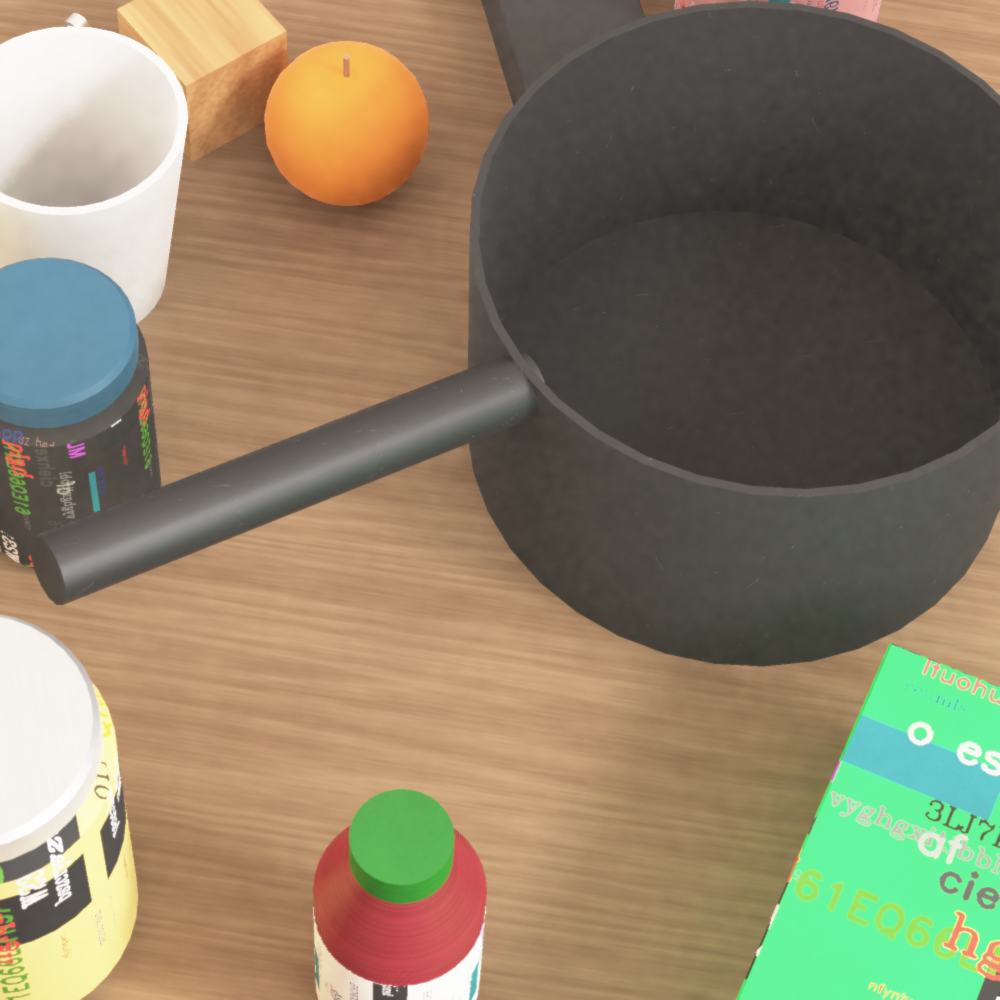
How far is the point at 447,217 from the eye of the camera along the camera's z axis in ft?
3.659

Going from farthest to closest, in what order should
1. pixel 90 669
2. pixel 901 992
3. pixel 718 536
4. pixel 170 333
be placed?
1. pixel 170 333
2. pixel 90 669
3. pixel 718 536
4. pixel 901 992

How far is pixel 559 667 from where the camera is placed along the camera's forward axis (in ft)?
3.338

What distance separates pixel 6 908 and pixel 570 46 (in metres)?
0.424

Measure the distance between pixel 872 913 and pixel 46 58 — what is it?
41.4 centimetres

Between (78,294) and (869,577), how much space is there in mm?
273

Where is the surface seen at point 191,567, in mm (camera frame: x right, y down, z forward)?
(-106, 23, 1032)

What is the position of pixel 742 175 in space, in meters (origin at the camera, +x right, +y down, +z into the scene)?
(0.089, -0.119, 1.099)

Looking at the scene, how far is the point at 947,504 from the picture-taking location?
3.143 ft

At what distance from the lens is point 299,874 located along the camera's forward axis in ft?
3.193

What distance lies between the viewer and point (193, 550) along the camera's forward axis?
0.891 meters

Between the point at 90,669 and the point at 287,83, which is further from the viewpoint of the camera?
the point at 287,83

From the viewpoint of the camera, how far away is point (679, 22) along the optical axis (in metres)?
1.024

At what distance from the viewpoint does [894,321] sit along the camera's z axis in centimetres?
109.4

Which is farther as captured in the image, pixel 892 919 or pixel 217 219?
pixel 217 219

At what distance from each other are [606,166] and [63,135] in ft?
0.640

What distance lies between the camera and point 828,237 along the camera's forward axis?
111.3 cm
